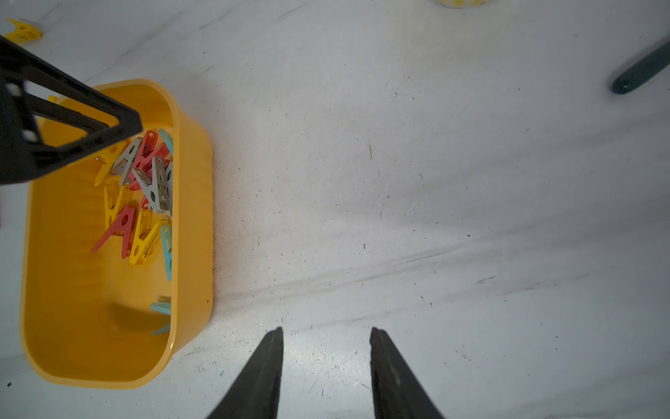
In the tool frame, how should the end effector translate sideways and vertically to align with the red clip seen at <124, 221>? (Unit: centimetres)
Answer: The alignment correction needed for the red clip seen at <124, 221> in gripper coordinates is 23.5 centimeters left and 4.4 centimeters down.
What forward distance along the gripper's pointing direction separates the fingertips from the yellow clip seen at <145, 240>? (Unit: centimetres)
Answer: 14.8 centimeters from the fingertips.
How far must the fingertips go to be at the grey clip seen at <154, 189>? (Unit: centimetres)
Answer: Estimated at 24.1 centimeters.
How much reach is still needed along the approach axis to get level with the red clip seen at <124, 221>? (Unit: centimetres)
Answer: Estimated 17.0 centimeters.
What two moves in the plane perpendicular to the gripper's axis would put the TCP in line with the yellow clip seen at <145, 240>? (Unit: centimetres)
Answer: The gripper should go 19.8 centimeters left and 5.3 centimeters down.
